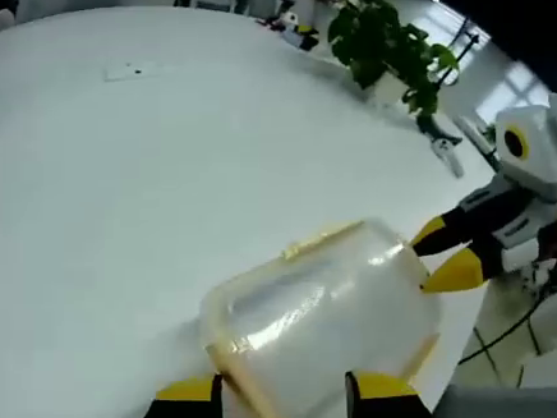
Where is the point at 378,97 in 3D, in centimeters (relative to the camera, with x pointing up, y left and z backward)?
(28.9, -24.7, -61.3)

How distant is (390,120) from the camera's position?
0.666m

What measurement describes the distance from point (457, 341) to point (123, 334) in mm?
382

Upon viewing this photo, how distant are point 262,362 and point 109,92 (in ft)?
1.207

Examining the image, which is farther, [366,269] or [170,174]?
[170,174]

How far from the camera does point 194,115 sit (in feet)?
1.059

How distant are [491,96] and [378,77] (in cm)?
486.6

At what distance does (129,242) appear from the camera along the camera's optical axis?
0.625 feet

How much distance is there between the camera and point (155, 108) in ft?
0.996

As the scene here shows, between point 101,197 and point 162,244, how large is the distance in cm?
7.5

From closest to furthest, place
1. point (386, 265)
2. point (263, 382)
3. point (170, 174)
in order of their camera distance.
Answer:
point (263, 382)
point (386, 265)
point (170, 174)

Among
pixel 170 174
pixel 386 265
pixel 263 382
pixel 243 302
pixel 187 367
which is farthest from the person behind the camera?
pixel 170 174

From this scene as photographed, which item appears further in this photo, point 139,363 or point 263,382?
point 139,363

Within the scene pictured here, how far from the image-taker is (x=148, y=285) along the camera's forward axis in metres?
0.177

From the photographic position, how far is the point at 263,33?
0.761 metres

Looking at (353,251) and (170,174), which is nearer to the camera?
(353,251)

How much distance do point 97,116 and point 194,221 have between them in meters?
0.191

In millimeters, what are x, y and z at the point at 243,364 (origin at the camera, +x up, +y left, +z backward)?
(-70, 17, -107)

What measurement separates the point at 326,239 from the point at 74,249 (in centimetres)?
18.9

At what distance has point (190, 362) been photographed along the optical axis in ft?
0.509

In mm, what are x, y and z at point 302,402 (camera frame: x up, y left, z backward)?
(-92, -11, -106)

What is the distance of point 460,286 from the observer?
0.156 m

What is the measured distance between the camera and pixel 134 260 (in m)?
0.183
